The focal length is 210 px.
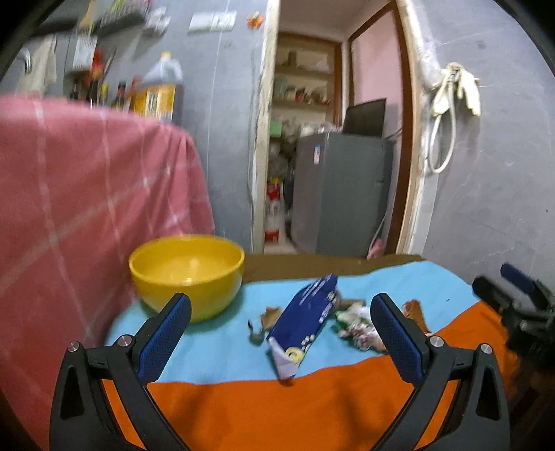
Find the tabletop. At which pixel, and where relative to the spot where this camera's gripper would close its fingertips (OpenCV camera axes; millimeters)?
(278,409), offset (0, 94, -15)

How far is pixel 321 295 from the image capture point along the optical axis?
0.230 m

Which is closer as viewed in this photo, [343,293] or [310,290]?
[310,290]

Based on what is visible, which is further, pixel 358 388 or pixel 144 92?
pixel 144 92

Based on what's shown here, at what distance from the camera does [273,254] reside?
358 millimetres

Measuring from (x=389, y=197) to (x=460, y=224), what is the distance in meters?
0.570

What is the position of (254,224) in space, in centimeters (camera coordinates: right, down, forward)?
(-8.6, -3.4, 76.3)

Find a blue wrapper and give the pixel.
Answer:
(305, 323)

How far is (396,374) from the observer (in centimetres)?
13.7

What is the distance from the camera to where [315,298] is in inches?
8.79

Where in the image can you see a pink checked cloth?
(87, 194)

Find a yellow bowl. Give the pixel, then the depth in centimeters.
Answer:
[187, 274], 27.2 centimeters

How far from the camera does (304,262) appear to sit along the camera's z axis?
34.1 centimetres

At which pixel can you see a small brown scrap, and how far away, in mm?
(271, 315), 194 mm

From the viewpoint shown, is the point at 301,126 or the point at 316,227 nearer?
the point at 316,227

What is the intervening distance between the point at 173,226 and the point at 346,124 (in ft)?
5.149

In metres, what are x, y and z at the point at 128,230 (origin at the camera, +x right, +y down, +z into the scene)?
(-0.204, -0.005, 0.237)

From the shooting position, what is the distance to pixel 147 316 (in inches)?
7.55

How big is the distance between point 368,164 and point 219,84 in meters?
0.920

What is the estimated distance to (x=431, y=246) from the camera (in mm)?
857

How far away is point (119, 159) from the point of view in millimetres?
199

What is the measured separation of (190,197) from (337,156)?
841 millimetres
